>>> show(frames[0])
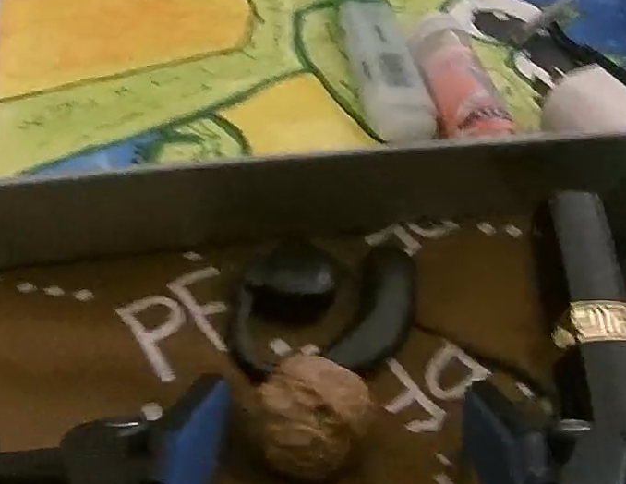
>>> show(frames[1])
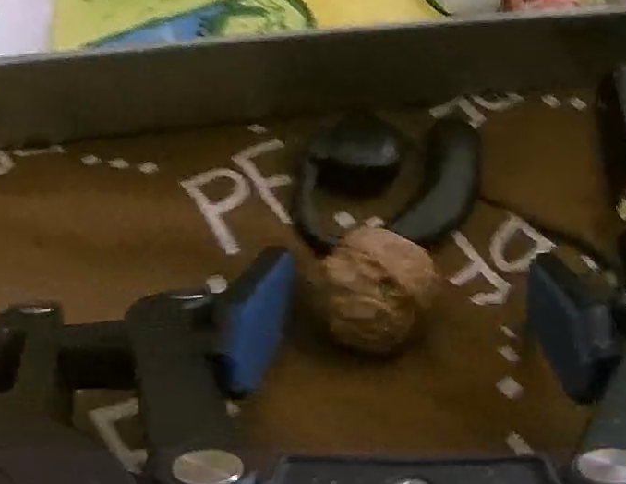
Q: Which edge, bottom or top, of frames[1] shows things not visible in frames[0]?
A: Bottom
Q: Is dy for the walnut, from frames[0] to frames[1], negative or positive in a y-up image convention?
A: Positive
